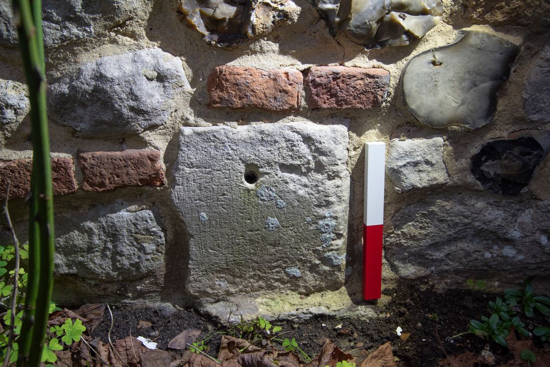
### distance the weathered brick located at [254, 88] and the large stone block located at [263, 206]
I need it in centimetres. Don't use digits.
fifteen centimetres

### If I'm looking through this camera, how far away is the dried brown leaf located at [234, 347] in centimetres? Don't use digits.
seventy-eight centimetres

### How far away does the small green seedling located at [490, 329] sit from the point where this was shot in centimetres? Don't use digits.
eighty centimetres

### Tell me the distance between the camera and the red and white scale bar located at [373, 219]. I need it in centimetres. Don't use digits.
eighty-two centimetres

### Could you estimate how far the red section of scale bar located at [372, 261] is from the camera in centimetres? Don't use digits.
eighty-three centimetres

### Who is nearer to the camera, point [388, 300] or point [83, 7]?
point [83, 7]

